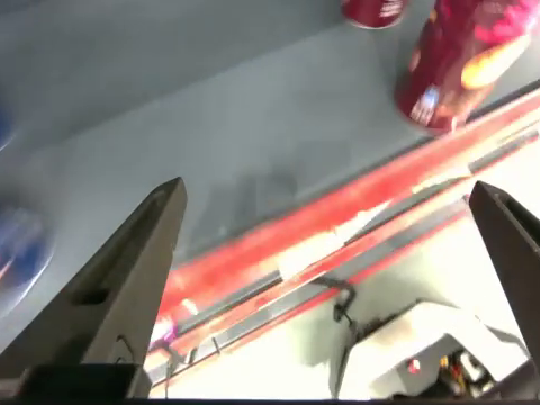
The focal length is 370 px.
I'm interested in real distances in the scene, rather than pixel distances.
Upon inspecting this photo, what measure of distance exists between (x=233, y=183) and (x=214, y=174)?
1.8 centimetres

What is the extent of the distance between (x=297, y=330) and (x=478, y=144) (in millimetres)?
939

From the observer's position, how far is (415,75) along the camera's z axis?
271 millimetres

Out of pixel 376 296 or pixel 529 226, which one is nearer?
pixel 529 226

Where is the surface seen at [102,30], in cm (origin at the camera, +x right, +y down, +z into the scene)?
(-15.5, -16.1, 36.2)

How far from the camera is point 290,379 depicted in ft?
3.624

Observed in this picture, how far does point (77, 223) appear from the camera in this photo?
0.295 meters

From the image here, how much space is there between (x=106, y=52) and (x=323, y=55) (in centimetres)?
19.9

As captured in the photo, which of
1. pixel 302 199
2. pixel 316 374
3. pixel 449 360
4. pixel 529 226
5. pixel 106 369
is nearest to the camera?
pixel 106 369

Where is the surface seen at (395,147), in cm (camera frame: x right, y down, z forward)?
(10.5, -4.6, 30.2)

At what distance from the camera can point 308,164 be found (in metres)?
0.301

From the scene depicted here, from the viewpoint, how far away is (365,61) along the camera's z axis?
33.4 cm

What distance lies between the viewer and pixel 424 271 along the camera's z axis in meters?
1.213

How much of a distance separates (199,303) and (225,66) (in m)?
0.208

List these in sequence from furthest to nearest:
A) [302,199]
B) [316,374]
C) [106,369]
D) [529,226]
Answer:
1. [316,374]
2. [302,199]
3. [529,226]
4. [106,369]

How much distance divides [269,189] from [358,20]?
0.189m

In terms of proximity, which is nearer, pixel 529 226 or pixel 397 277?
pixel 529 226

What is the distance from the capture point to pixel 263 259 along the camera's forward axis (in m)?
0.299

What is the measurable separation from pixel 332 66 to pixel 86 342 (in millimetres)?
315

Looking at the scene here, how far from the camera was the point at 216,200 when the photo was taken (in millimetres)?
294

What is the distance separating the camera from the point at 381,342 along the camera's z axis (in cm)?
92.3

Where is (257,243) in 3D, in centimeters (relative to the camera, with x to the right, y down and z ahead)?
(-0.9, 3.2, 28.4)

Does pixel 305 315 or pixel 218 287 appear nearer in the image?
pixel 218 287
